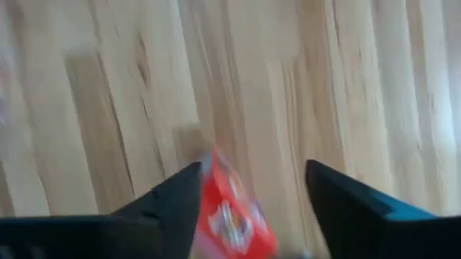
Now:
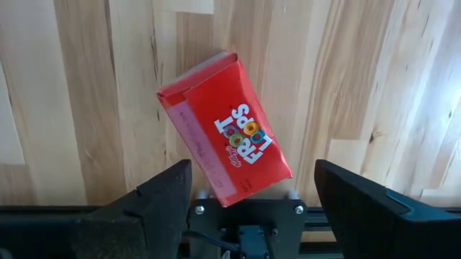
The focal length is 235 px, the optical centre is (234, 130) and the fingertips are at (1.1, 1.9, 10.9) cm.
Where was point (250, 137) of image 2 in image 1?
[237, 227]
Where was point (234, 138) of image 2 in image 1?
[226, 232]
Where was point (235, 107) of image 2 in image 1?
[219, 204]
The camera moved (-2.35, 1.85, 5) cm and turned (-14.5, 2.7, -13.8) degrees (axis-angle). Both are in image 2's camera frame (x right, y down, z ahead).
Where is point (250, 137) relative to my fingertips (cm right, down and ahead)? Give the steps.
In image 1: (237, 227)
Lens distortion: small
Corrected for the turn = (237, 227) rotated by (14.5, -2.7, 13.8) degrees = (211, 160)
Disparity in x = 211 - 250 = -39 px
Pixels from centre = 211 - 234 = -23 px
Depth = (focal length * move right - pixels from centre * move ahead) / disparity = (235 * (-2.35) - (-23) * 5) / (-39) = (-552.25 - (-115)) / (-39) = -437.25 / (-39) = 11.2 cm
Right of the camera = (x - centre x) * depth / focal length = (250 - 234) * 11.2 / 235 = 0.8 cm
Down from the camera = (y - centre y) * depth / focal length = (137 - 130) * 11.2 / 235 = 0.3 cm
Offset = (right, down, depth) - fingertips = (0.8, 0.3, 11.2) - (1.1, 1.9, 10.9) = (-0.3, -1.6, 0.3) cm
If I closed now, would that point be between the fingertips? maybe
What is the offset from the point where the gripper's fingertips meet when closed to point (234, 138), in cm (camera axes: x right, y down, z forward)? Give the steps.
In image 1: (226, 232)
Lens distortion: small
Corrected for the turn = (226, 232) rotated by (14.5, -2.7, 13.8) degrees = (200, 162)
Disparity in x = 200 - 234 = -34 px
Pixels from centre = 200 - 234 = -34 px
Depth = (focal length * move right - pixels from centre * move ahead) / disparity = (235 * (-2.35) - (-34) * 5) / (-34) = (-552.25 - (-170)) / (-34) = -382.25 / (-34) = 11.2 cm
Right of the camera = (x - centre x) * depth / focal length = (234 - 234) * 11.2 / 235 = 0.0 cm
Down from the camera = (y - centre y) * depth / focal length = (138 - 130) * 11.2 / 235 = 0.4 cm
Offset = (right, down, depth) - fingertips = (0.0, 0.4, 11.2) - (1.1, 1.9, 10.9) = (-1.1, -1.5, 0.3) cm
If I closed now, would that point be between the fingertips? maybe
